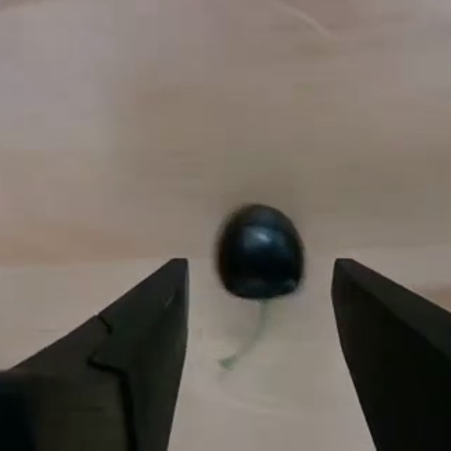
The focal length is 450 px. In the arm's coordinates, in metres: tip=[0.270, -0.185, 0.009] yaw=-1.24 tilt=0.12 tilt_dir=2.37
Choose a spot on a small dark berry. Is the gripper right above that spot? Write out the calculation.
Small dark berry: pixel (260, 252)
Spot straight below the gripper: (271, 261)
Offset right in the picture ≈ -0.003 m
Offset up in the picture ≈ 0.002 m
Picture right, in the arm's axes = (cos(yaw), sin(yaw)) = (cos(-1.24), sin(-1.24)) = (0.325, -0.946)
Picture up, in the arm's axes = (-sin(yaw), cos(yaw)) = (0.946, 0.325)
Move = offset right · picture right + offset up · picture up = -0.003 · (0.325, -0.946) + 0.002 · (0.946, 0.325) = (0.001, 0.003) m
Target = tip + move = (0.270, -0.185) + (0.001, 0.003) = (0.271, -0.182) m
Distance to move = √(0.001² + 0.003²) = 0.003 m
Lined up (within 0.02 m)? 0.003 < 0.02, so yes
